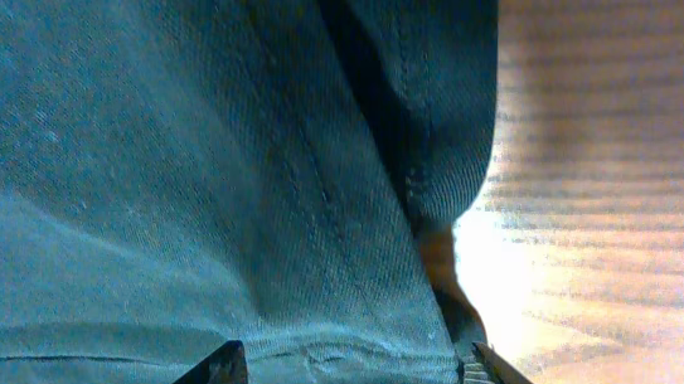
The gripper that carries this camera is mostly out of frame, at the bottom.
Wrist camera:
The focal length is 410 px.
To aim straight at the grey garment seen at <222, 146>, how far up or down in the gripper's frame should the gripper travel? up by 0.046m
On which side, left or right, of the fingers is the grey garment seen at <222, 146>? left
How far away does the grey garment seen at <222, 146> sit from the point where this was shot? about 0.103m
